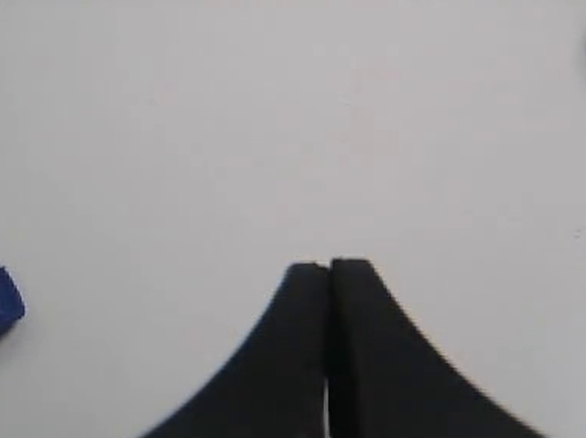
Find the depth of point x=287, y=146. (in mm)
470mm
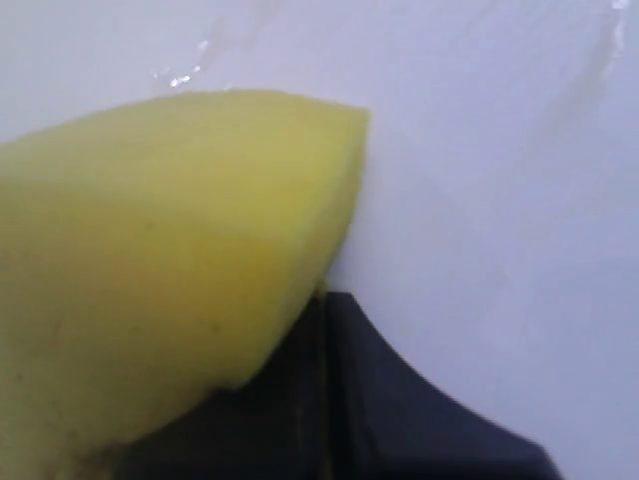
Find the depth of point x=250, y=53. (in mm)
119mm
